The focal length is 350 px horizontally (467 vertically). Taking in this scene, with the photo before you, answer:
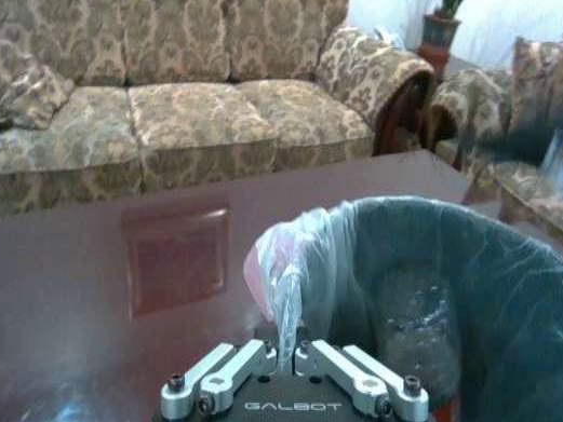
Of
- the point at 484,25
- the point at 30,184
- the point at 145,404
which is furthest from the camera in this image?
the point at 484,25

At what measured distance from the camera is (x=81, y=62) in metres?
1.561

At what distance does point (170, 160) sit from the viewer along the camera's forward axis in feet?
4.303

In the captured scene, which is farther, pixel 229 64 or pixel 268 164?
pixel 229 64

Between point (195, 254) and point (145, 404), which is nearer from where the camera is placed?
point (145, 404)

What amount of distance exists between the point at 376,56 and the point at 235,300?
1429 mm

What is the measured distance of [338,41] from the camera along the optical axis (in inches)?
79.81

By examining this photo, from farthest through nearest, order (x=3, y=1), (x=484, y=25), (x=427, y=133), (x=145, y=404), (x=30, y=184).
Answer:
(x=484, y=25) > (x=427, y=133) > (x=3, y=1) > (x=30, y=184) > (x=145, y=404)

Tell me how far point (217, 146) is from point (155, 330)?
82.0 centimetres

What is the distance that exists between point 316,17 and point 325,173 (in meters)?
1.088

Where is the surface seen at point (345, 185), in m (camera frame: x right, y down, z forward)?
(0.205, -0.063, 1.155)

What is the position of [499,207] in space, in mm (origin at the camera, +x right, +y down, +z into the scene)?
(677, -7, 1121)

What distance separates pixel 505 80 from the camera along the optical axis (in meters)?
1.666

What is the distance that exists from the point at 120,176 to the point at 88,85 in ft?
1.875

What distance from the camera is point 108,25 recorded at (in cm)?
159.1

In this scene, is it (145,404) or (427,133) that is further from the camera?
(427,133)

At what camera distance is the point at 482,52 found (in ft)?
10.645

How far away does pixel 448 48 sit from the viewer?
2.656m

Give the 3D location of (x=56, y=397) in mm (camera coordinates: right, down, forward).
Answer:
(-350, 218, 521)

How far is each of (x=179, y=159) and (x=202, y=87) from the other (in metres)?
0.500

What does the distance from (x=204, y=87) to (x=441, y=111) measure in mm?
1141

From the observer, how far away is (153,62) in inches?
66.98

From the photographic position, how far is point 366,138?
1.707 m
